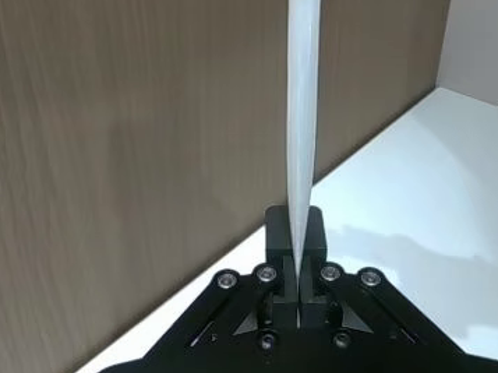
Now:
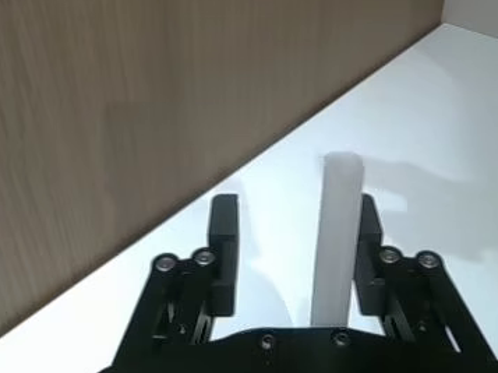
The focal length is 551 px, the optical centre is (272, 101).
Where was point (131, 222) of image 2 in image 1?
[142, 299]
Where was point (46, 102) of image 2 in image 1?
[70, 203]
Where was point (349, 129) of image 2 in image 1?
[346, 200]
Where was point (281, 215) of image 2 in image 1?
hidden
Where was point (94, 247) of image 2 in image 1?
[107, 325]
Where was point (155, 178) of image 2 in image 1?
[164, 257]
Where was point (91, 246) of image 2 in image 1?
[105, 324]
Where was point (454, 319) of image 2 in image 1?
on the gripper
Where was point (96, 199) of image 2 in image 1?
[111, 281]
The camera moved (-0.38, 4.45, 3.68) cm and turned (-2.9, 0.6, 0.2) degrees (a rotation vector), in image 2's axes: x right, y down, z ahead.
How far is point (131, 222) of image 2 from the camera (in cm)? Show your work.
Same point in image 1: (142, 299)
Lens distortion: small
With the camera's turn undone = (142, 299) rotated by (2.9, -0.6, -0.2) degrees = (139, 269)
Disparity in y = 269 - 222 = 47 px
Pixels from centre = 269 - 101 = 168 px
Depth = (focal length × move down - pixels from centre × move ahead) / disparity = (551 × 4.45 - 168 × 3.68) / 47 = (2451.95 - 618.24) / 47 = 1833.71 / 47 = 39.0 cm
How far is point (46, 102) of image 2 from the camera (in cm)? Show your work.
Same point in image 1: (70, 203)
Lens distortion: small
With the camera's turn undone = (70, 203) rotated by (2.9, -0.6, -0.2) degrees = (65, 175)
Disparity in y = 175 - 102 = 73 px
Pixels from centre = 175 - 101 = 74 px
Depth = (focal length × move down - pixels from centre × move ahead) / disparity = (551 × 4.45 - 74 × 3.68) / 73 = (2451.95 - 272.32) / 73 = 2179.63 / 73 = 29.9 cm
